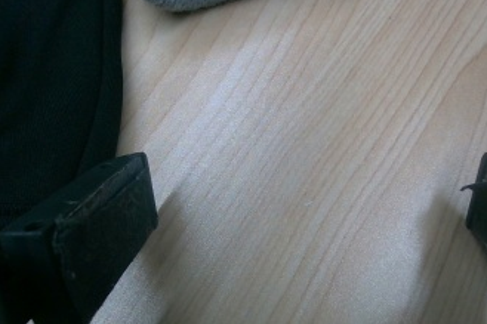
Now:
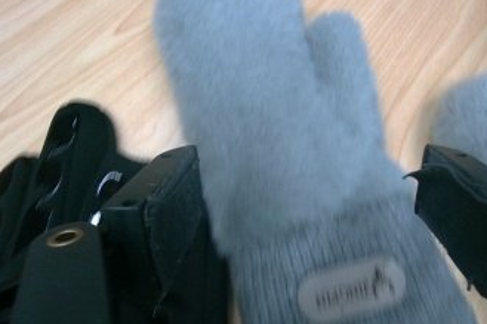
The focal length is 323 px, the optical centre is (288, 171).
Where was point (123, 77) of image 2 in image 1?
out of view
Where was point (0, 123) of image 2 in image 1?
out of view
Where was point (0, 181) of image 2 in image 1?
out of view
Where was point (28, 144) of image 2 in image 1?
out of view
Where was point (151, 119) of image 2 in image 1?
out of view
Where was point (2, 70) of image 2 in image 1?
out of view
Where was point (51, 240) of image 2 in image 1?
on the gripper
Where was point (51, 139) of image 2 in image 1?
out of view
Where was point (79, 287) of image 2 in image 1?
on the gripper
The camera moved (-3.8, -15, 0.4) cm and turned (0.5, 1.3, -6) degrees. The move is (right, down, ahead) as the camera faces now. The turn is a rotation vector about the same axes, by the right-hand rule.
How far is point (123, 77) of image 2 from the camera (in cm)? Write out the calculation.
Same point in image 1: out of view, so can't triangulate
Depth ≈ 17.4 cm
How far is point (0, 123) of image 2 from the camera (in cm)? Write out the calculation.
Same point in image 1: out of view, so can't triangulate
Depth ≈ 15.9 cm
